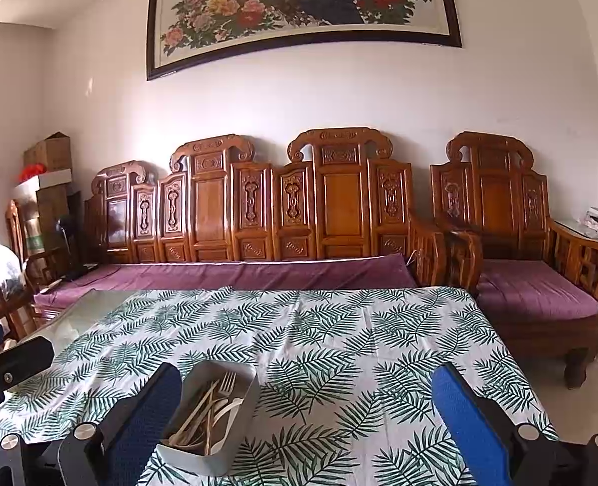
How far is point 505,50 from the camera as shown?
47.08 inches

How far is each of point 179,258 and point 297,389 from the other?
137.8 cm

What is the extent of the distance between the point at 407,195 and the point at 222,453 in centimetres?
138.3

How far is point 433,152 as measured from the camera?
56.67 inches

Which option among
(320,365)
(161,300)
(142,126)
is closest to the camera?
(320,365)

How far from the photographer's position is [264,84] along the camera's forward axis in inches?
59.44

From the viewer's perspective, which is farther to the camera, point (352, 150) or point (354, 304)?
point (352, 150)

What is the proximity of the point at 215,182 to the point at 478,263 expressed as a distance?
133.7cm

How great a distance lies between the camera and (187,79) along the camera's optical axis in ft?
5.135

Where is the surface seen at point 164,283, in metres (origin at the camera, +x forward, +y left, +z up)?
(1.356, 0.639, -0.178)

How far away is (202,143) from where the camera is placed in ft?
5.297

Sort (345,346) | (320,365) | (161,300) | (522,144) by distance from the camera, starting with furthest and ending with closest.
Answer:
(522,144), (161,300), (345,346), (320,365)

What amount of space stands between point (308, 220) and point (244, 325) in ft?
2.893

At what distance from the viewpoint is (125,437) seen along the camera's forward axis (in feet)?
0.213

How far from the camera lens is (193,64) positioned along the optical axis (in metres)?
1.521

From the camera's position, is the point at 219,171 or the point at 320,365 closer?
the point at 320,365

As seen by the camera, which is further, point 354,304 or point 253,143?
point 253,143

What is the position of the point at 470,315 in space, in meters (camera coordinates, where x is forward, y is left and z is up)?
(0.689, -0.440, -0.174)

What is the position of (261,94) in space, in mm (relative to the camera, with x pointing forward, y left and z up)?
(1527, 201, 809)

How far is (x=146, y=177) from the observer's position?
172.0 centimetres

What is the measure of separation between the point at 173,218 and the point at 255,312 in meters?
1.131

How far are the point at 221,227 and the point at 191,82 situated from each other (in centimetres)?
89.9

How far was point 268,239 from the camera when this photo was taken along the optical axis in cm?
158.4
